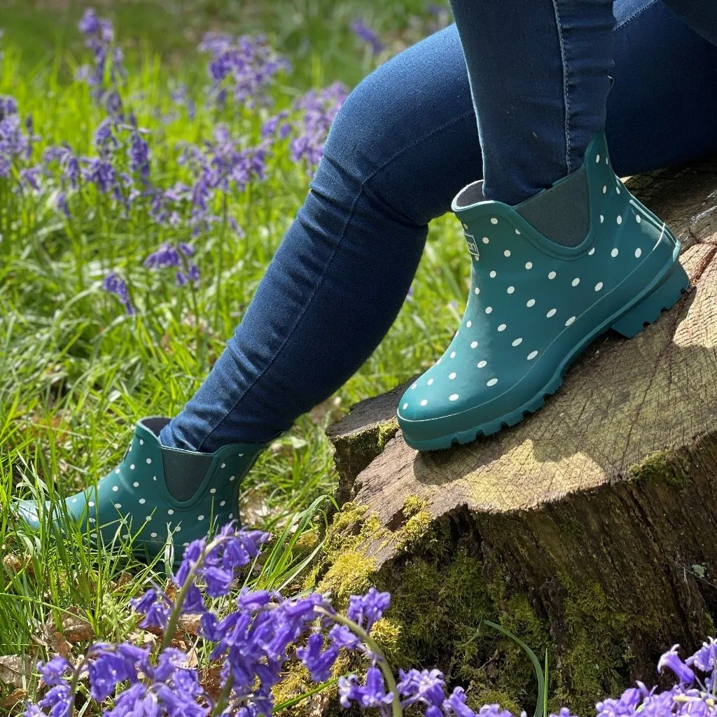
Teleop here, how wide is the purple bluebell bloom seen at 102,62 so I can set the jaws? [mm] Leave out the unit.
Answer:
62
Given the teal ankle wellington boot seen at 541,298 and the purple bluebell bloom seen at 102,62, return the one closer to the camera.
Answer:
teal ankle wellington boot
I need to know which is larger in reality, the purple bluebell bloom seen at 102,62 or the teal ankle wellington boot seen at 541,298.
Answer:
teal ankle wellington boot
